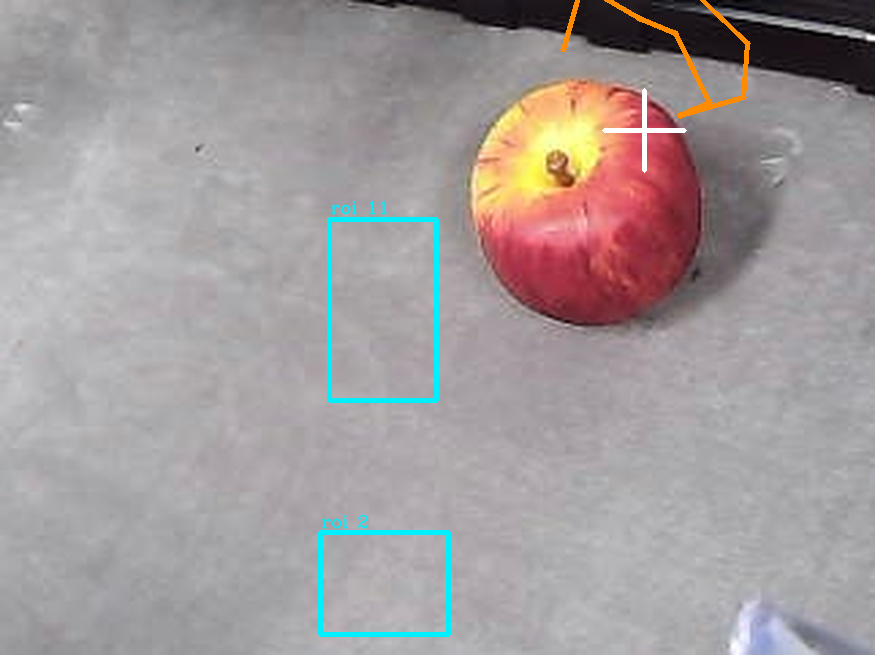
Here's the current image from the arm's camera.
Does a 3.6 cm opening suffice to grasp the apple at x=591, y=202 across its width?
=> no
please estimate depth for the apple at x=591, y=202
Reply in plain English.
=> It's 35.7 cm away.
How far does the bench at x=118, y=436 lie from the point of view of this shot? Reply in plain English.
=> Depth: 45.5 cm.
